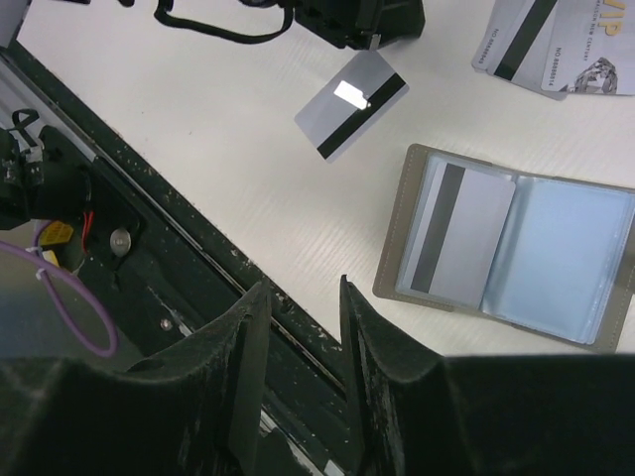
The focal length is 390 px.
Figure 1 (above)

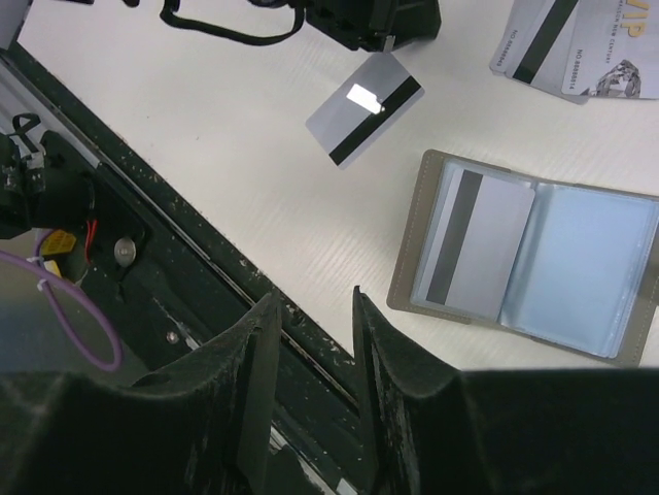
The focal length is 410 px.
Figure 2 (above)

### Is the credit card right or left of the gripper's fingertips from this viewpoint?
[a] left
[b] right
[b]

